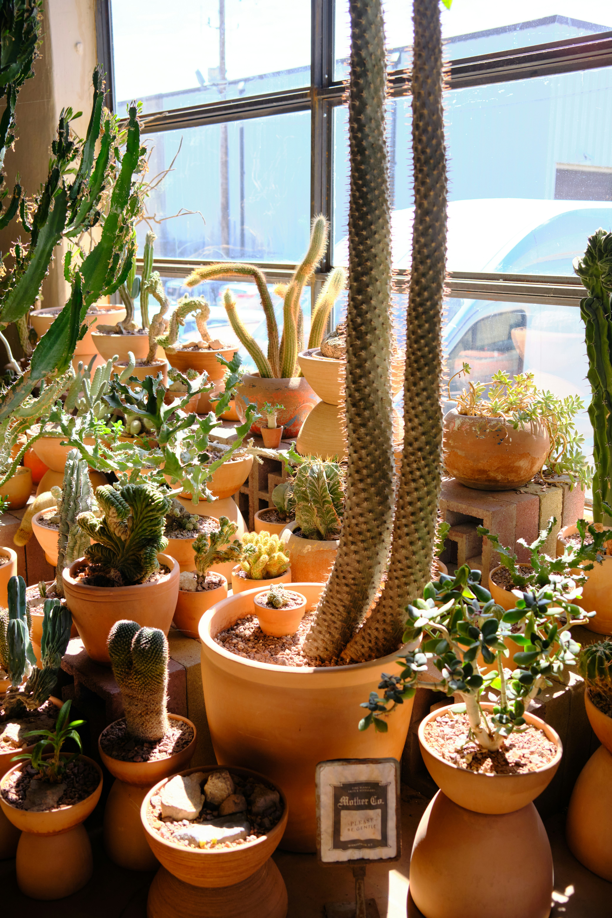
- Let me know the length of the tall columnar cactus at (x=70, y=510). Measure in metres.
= 0.27
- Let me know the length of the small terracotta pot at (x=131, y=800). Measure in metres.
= 0.24
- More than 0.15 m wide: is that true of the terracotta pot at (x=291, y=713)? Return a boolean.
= true
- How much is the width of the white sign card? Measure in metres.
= 0.11
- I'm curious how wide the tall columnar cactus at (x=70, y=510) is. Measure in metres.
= 0.06
